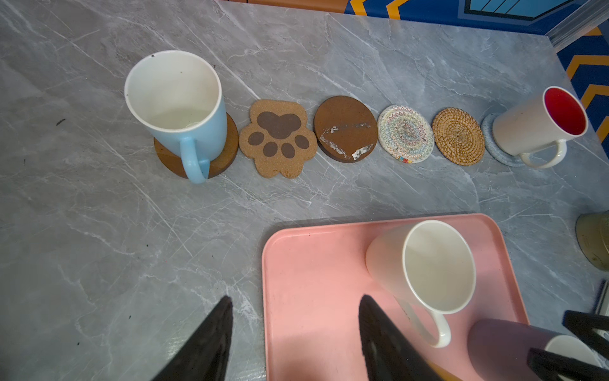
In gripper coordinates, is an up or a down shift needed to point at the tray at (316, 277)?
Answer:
down
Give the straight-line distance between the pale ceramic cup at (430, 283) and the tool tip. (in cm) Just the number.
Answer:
22.6
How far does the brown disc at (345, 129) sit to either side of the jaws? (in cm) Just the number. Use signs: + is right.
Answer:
+8.3
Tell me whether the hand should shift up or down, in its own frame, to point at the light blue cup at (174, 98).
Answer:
up
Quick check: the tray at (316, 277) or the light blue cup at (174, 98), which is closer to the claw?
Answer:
tray
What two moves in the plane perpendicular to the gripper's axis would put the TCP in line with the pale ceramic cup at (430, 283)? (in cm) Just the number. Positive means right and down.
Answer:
(+15.7, +11.8)
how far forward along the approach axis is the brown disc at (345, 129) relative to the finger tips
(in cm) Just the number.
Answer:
28.5
